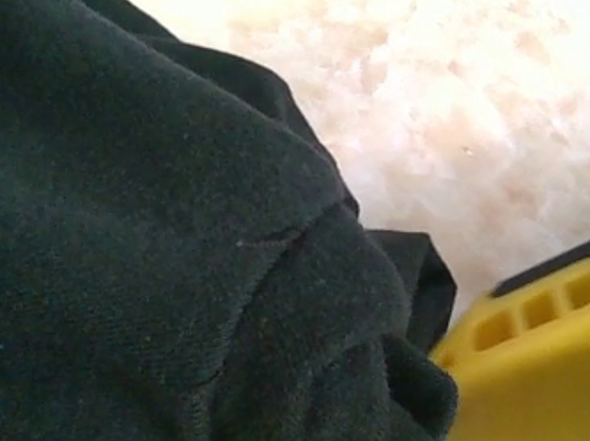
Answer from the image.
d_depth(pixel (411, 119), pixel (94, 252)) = 0.269 metres
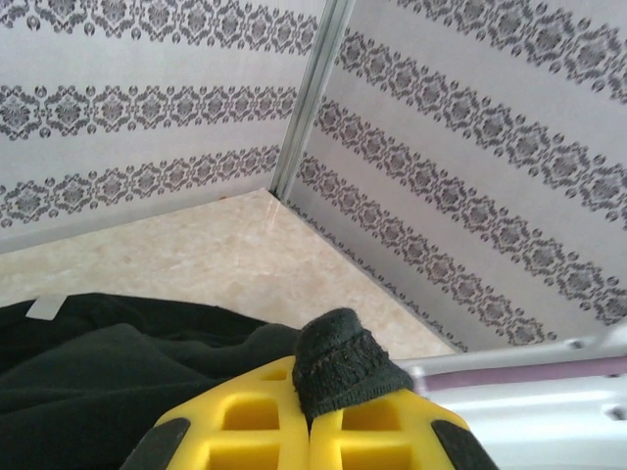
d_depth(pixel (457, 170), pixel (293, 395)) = 0.589 metres
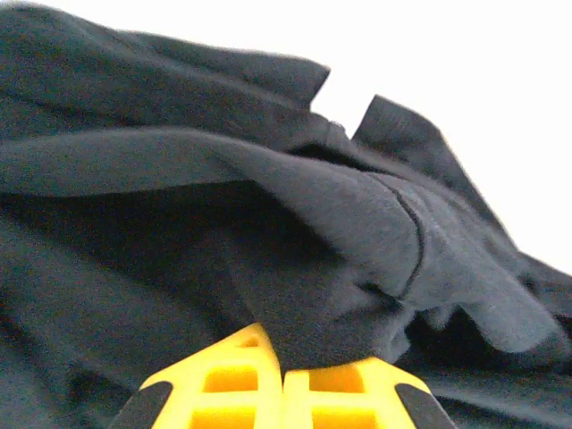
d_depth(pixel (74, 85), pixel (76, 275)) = 0.023 metres
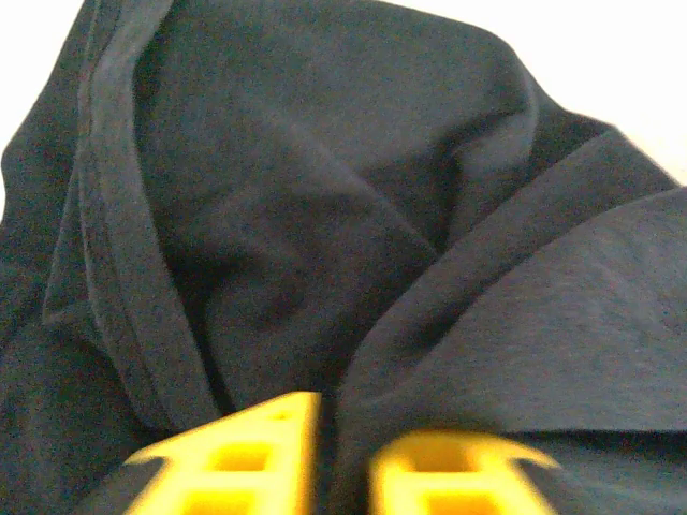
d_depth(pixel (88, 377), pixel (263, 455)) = 0.042 metres
